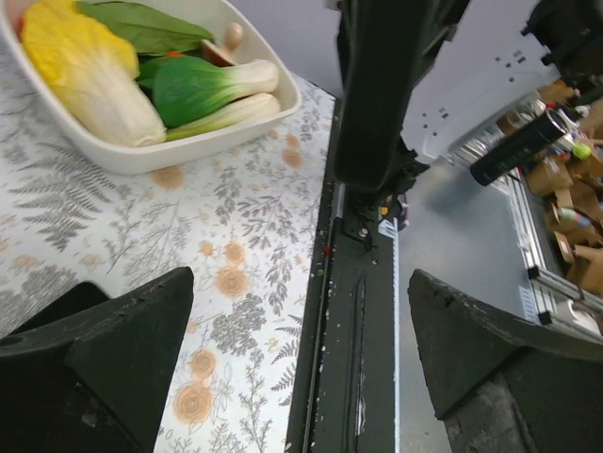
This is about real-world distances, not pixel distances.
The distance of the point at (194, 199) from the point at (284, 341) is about 22.4 cm.
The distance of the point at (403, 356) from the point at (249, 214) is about 31.2 cm.
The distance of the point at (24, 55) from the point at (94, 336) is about 45.7 cm.
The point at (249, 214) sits 53.7 cm from the camera.
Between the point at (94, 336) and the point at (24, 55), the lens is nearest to the point at (94, 336).
